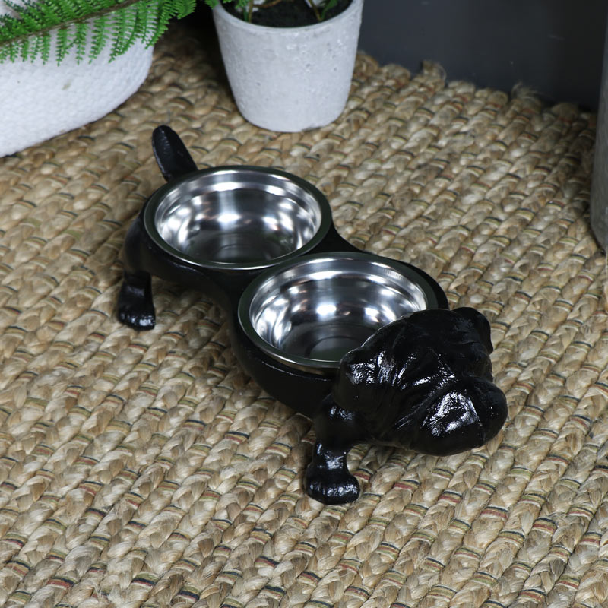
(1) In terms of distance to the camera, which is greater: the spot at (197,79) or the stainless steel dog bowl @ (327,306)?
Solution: the spot at (197,79)
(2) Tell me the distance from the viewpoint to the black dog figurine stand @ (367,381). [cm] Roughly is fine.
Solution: 107 cm
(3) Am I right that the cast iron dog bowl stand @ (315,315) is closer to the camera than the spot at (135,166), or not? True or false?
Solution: true
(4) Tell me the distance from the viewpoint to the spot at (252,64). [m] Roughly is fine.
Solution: 1.43 m
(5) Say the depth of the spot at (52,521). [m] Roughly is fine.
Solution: 1.13 m
